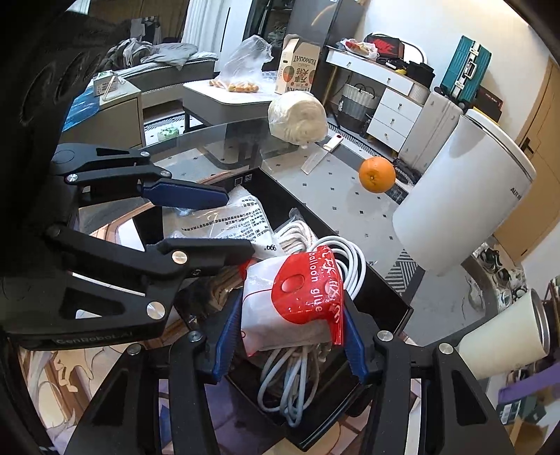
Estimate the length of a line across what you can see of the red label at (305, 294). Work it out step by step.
Real span: about 3.4 cm
Opposite edges: (271, 294), (343, 295)
Span in pixels = sqrt((343 - 271)^2 + (295 - 294)^2) = 72 px
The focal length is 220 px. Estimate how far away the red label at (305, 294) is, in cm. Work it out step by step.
Depth = focal length * real span / span in pixels = 220 * 3.4 / 72 = 10.4 cm
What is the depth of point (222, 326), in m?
0.085
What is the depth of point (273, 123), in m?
0.350
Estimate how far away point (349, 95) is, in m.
1.577
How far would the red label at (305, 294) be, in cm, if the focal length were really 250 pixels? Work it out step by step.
Depth = focal length * real span / span in pixels = 250 * 3.4 / 72 = 11.8 cm
